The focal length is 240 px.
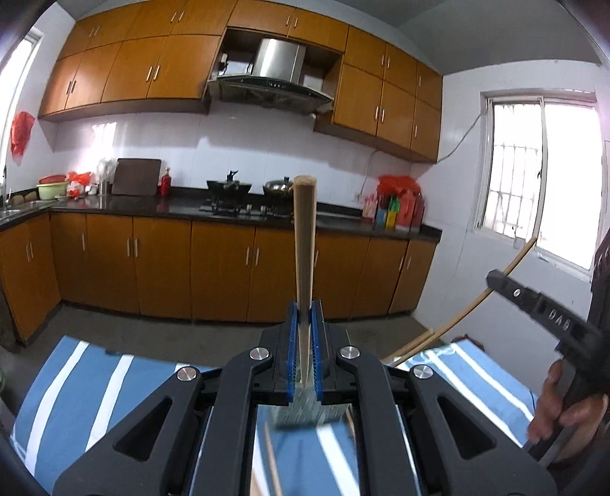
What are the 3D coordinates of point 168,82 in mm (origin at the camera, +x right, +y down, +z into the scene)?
(-883, -1075, 1052)

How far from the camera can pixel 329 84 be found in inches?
60.97

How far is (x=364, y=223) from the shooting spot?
188.6 cm

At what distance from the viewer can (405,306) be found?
1.971m

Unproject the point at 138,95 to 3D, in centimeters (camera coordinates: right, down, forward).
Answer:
(-109.0, -100.0, 101.1)

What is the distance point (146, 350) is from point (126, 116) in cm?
177.1

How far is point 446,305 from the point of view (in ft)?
5.599

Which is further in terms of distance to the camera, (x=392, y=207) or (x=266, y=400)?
(x=392, y=207)

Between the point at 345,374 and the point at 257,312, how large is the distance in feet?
5.070

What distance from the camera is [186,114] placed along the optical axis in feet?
4.798

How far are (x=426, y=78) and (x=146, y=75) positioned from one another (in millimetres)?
2333

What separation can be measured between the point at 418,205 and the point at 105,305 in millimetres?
2640

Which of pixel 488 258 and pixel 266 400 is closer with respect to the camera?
pixel 266 400

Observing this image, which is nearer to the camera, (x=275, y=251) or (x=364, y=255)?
(x=275, y=251)

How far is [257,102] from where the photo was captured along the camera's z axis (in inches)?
59.88

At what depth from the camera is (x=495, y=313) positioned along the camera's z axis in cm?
125.3

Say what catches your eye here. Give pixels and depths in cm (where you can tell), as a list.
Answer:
- pale green perforated holder [301,414]: 30.6 cm
- wooden chopstick [304,244]
- dark counter [191,210]: 129.9 cm

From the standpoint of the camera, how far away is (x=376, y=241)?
5.400 ft
